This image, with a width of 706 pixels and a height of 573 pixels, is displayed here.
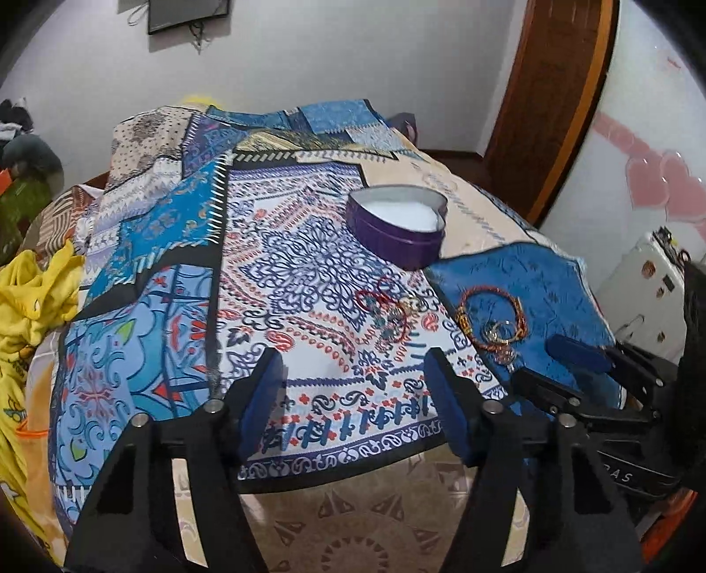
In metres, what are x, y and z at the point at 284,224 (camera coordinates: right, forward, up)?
(-0.066, 0.252, 0.057)

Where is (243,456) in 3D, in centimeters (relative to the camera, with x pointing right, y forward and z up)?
(-3.2, 6.2, -5.0)

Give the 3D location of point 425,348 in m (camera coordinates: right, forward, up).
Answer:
(0.047, 0.171, -0.043)

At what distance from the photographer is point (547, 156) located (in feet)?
4.27

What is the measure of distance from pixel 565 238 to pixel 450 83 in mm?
1250

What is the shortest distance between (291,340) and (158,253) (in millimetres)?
148

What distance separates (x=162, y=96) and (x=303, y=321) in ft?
4.80

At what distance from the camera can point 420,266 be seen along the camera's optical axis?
0.22m

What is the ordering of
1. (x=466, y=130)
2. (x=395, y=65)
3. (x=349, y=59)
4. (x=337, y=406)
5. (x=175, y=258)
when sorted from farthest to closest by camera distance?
(x=466, y=130), (x=395, y=65), (x=349, y=59), (x=175, y=258), (x=337, y=406)

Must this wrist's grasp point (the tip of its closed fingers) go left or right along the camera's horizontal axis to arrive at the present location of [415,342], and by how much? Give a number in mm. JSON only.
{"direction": "right", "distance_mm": 42}

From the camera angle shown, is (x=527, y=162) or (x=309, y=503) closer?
(x=309, y=503)

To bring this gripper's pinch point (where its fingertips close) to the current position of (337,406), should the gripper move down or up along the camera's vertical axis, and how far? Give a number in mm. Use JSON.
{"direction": "down", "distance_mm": 28}

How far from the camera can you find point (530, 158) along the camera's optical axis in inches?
56.81

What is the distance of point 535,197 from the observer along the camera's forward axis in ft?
4.84

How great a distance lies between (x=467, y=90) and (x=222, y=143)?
1855 millimetres

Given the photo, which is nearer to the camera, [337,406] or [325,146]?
[337,406]

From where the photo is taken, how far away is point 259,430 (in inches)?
3.03

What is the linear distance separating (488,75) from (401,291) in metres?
2.13

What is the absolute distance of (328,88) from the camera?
3.893 ft

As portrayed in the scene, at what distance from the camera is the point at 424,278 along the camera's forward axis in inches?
8.69

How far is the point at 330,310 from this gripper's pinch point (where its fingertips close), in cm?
5.4

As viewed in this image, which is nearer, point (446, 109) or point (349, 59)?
point (349, 59)

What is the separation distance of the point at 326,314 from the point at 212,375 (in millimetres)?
82

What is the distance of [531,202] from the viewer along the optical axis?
5.023 ft

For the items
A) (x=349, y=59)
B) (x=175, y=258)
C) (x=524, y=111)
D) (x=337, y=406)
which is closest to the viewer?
(x=337, y=406)

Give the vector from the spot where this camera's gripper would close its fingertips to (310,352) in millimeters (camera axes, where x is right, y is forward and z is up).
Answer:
(-23, 13, -3)

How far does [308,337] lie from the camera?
15.3 cm
